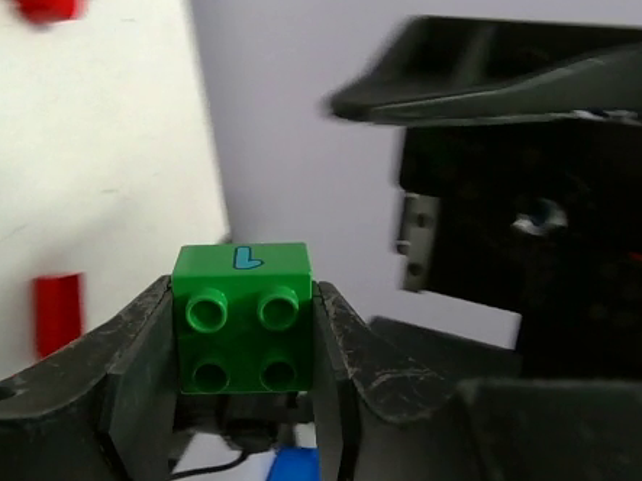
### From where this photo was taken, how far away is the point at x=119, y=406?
8.5 centimetres.

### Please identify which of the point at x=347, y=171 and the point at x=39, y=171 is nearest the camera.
The point at x=39, y=171.

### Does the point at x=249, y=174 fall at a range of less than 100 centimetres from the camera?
Yes.

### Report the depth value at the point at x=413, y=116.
13.5 centimetres.

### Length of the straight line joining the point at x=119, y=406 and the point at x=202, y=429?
51.3 centimetres.

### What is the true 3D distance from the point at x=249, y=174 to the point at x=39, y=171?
39.4 centimetres.

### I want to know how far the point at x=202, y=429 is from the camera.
56.4 centimetres.

